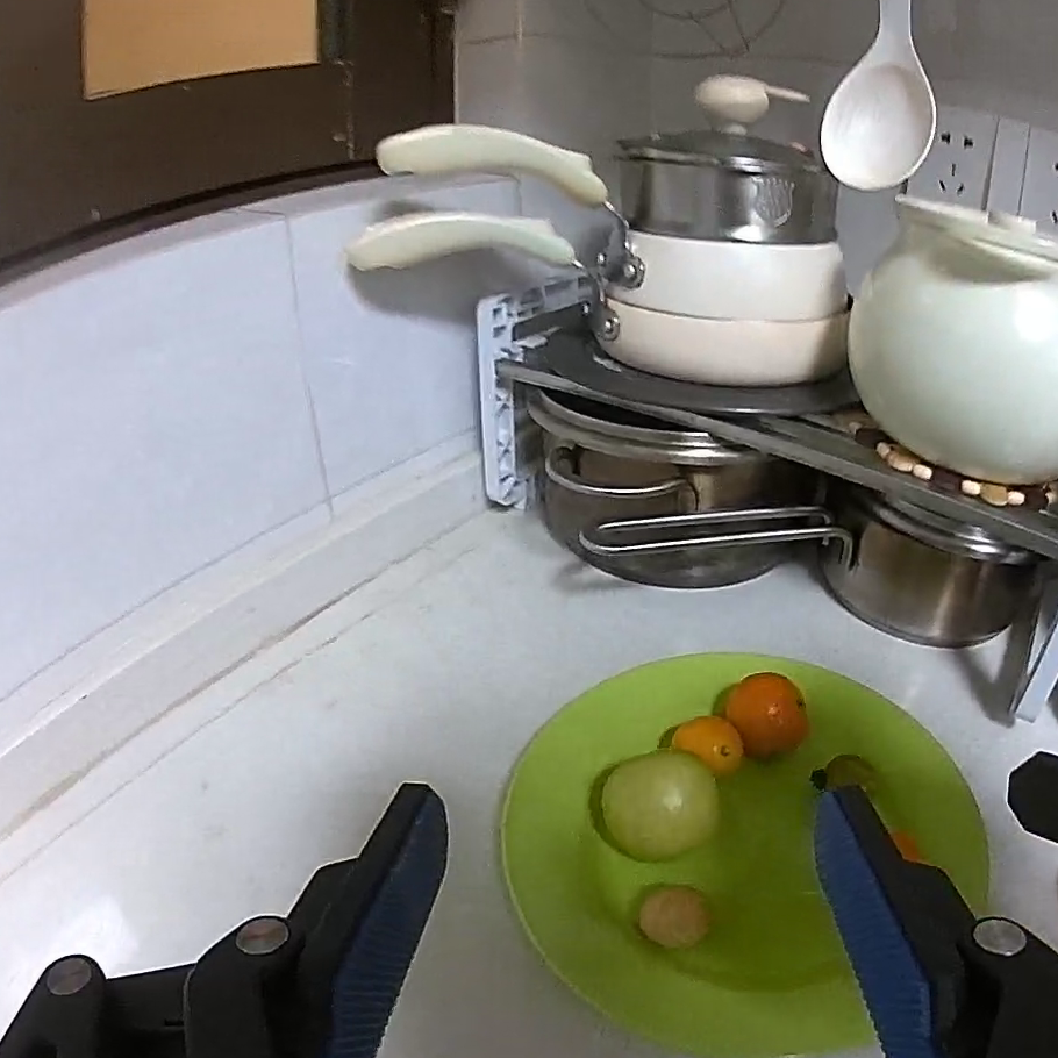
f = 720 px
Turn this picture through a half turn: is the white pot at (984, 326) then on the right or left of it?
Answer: Left.
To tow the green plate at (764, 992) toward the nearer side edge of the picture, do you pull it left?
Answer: No.
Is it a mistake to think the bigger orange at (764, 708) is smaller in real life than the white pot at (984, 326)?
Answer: No.
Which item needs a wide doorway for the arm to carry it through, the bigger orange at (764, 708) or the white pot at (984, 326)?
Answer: The white pot.
